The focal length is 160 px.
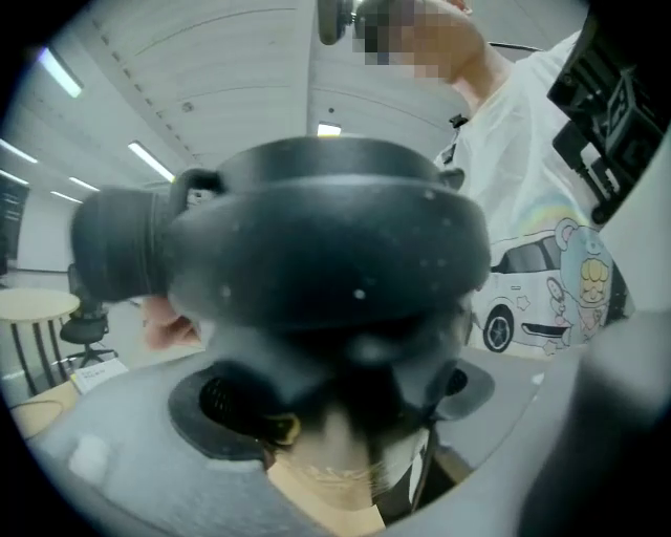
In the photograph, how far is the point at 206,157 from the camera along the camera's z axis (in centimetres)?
172.5
